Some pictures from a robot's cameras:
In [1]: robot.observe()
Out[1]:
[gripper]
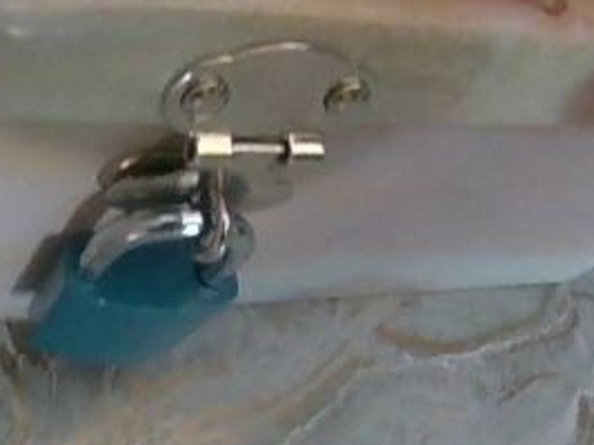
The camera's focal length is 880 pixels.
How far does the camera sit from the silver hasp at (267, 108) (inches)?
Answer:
3.5 inches
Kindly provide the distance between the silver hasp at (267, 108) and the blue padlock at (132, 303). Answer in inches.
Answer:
1.5 inches
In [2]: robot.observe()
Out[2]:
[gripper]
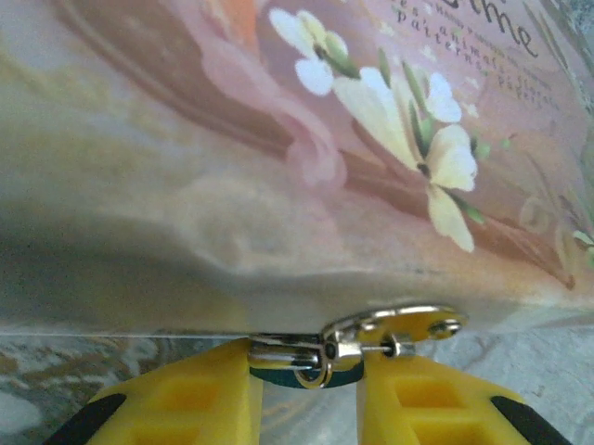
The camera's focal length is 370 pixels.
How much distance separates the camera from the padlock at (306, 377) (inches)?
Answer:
3.0 inches
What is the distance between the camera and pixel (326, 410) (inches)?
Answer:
4.7 inches
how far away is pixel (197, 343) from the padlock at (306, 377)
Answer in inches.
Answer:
1.7 inches
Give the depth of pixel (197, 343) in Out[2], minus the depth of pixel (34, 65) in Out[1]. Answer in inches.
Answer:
1.1 inches
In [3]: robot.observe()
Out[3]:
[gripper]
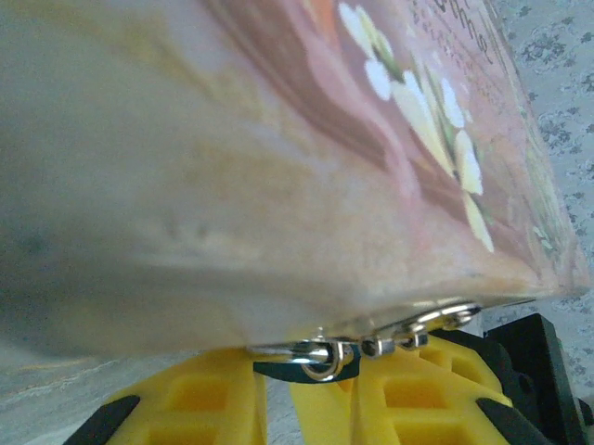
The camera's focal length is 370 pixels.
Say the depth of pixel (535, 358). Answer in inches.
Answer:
5.2 inches
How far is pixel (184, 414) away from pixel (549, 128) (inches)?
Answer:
23.6 inches
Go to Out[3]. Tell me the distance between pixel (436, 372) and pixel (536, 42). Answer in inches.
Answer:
23.1 inches
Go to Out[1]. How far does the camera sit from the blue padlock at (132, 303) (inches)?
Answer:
4.5 inches
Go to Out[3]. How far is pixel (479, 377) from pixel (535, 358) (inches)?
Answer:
1.4 inches
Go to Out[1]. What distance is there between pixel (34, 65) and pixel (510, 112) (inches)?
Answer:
2.2 inches
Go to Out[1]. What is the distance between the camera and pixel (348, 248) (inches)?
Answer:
5.8 inches
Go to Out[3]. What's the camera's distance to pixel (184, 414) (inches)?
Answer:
2.3 inches
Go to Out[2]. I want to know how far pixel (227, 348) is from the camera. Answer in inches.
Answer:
3.3 inches
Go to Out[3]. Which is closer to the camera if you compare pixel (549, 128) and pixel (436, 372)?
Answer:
pixel (436, 372)
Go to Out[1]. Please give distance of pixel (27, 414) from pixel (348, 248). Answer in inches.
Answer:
2.3 inches
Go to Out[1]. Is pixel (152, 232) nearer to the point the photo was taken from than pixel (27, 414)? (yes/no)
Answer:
yes
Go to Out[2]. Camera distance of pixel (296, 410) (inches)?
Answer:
4.5 inches
